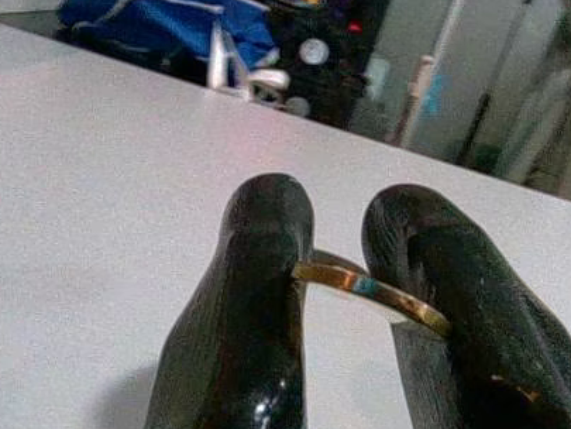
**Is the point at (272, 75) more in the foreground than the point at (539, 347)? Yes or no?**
No.

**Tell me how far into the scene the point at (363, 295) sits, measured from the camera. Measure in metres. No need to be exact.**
0.07 m.

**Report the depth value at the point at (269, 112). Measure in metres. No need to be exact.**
0.73 m.

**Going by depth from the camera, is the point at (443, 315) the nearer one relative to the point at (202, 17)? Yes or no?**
Yes.

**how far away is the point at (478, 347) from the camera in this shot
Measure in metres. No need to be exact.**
0.06 m.

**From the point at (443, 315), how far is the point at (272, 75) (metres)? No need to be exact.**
0.81 m.

